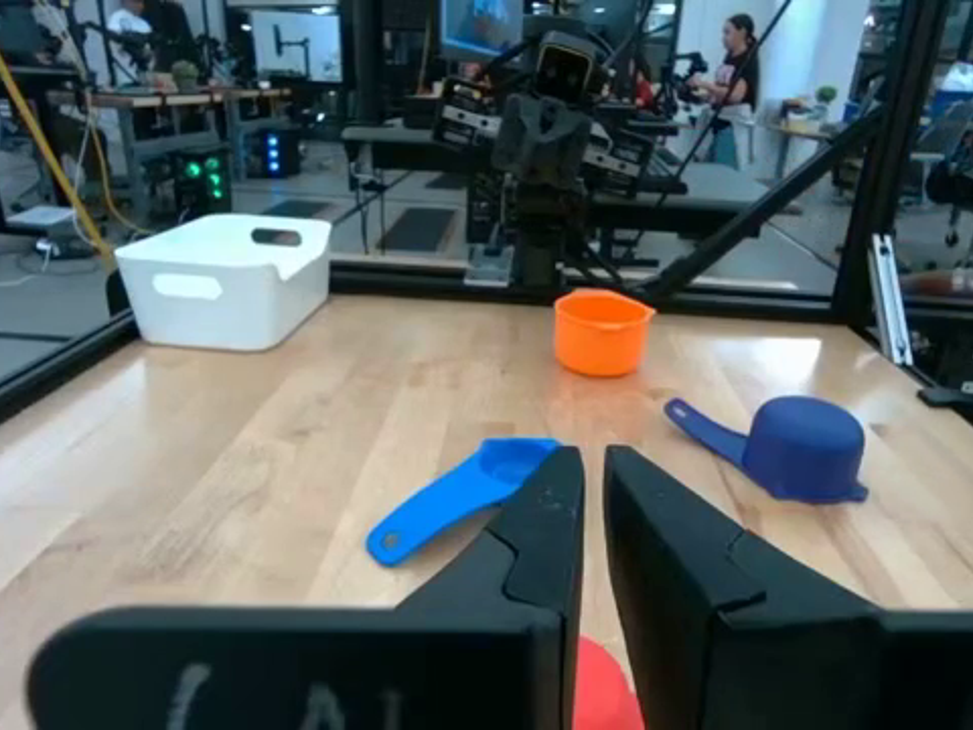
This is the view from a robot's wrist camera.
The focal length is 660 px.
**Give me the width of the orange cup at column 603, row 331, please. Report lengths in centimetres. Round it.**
The span of the orange cup at column 603, row 331 from edge to edge is 8 centimetres.

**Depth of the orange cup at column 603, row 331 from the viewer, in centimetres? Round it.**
The camera is separated from the orange cup at column 603, row 331 by 56 centimetres.

